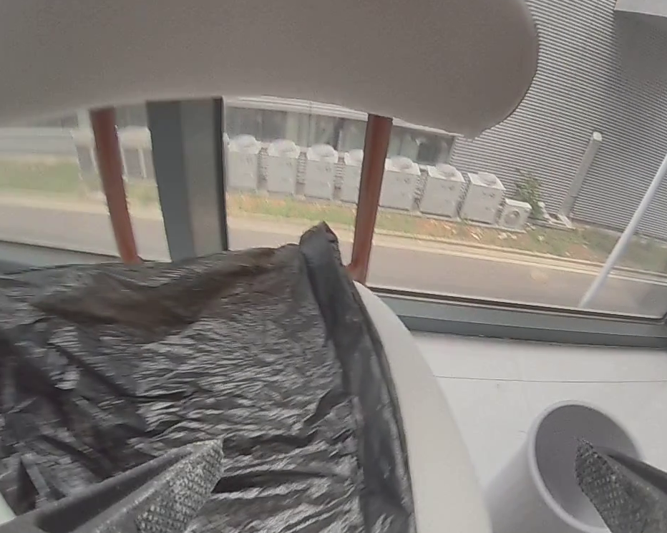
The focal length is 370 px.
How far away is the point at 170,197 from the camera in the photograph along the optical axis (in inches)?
26.45

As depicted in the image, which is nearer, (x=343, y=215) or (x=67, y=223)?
(x=343, y=215)

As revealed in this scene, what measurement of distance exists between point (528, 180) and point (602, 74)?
267 mm

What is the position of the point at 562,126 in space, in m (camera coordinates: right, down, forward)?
(0.448, -0.284, 0.630)

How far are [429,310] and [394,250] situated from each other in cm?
20.2

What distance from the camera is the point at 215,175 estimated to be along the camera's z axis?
772mm

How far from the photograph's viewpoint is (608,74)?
55.7cm

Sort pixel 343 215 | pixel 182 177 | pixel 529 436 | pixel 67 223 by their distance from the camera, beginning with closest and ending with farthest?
pixel 529 436 → pixel 182 177 → pixel 343 215 → pixel 67 223

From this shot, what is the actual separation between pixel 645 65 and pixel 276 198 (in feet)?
2.688

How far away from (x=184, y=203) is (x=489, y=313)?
77.7 cm

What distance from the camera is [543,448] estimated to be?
22.54 inches

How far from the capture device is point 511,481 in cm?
48.0

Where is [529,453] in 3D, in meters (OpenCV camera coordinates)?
(0.271, 0.267, 0.445)

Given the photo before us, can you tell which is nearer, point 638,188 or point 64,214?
point 638,188

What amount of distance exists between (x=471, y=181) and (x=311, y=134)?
33.6 centimetres

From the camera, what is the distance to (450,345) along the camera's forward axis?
91.9cm

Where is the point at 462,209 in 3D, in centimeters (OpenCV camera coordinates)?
(27.5, -12.4, 76.2)

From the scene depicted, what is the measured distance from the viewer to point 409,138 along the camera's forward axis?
0.686 meters

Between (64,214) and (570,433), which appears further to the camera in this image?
(64,214)

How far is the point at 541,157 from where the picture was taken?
67.3 centimetres

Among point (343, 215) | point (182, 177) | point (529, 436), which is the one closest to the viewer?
point (529, 436)

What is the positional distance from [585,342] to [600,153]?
564 millimetres

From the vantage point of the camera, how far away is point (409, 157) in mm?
710
